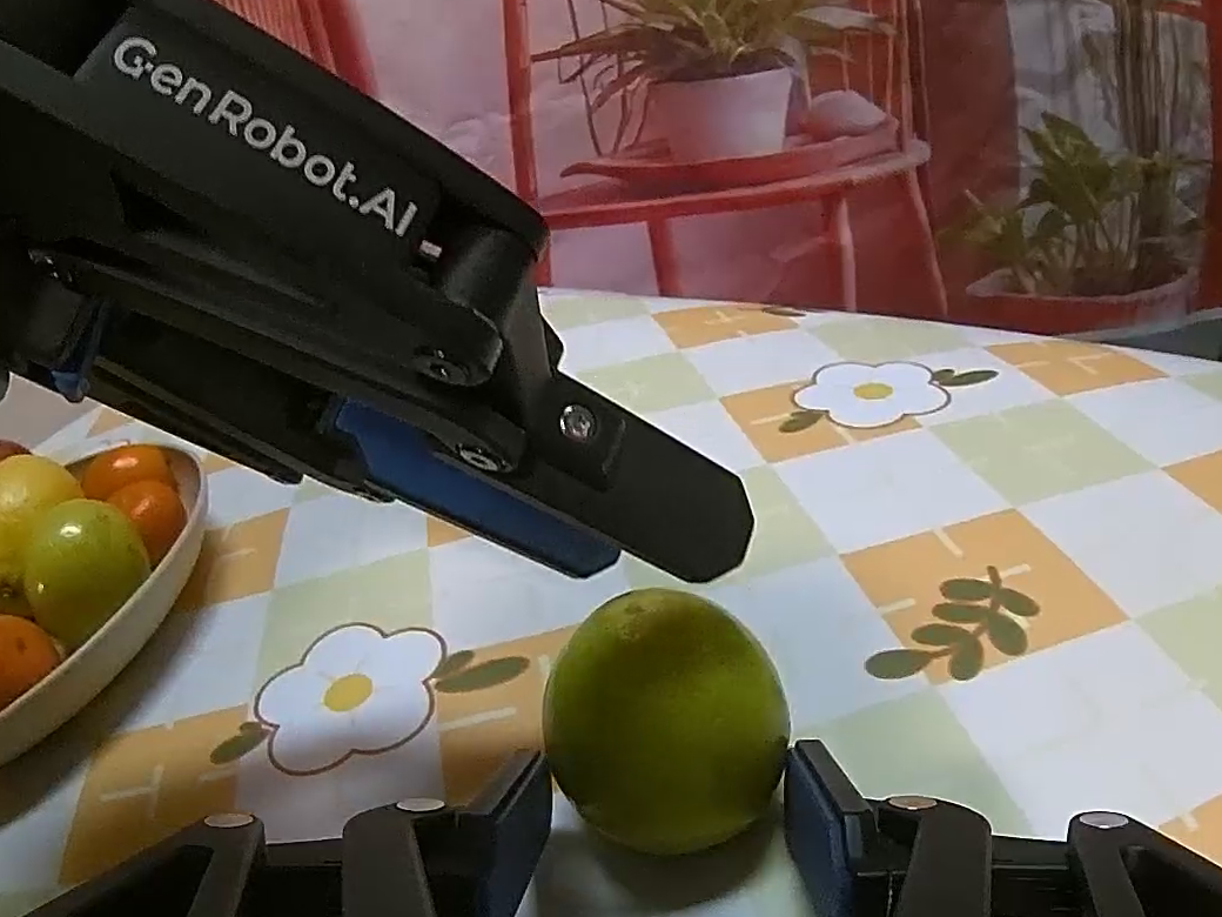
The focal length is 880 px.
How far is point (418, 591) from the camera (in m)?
0.25
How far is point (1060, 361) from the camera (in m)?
0.31
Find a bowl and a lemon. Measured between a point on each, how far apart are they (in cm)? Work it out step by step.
Bowl: pixel (116, 642), depth ≈ 21.5 cm
Lemon: pixel (664, 705), depth ≈ 12.7 cm
Difference across the image ≈ 15.7 cm
Depth difference = 21.5 - 12.7 = 8.8 cm
Straight-line distance = sqrt(difference across the image^2 + depth difference^2) = sqrt(15.7^2 + 8.8^2) = 18.0 cm
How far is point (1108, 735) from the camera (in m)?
0.16
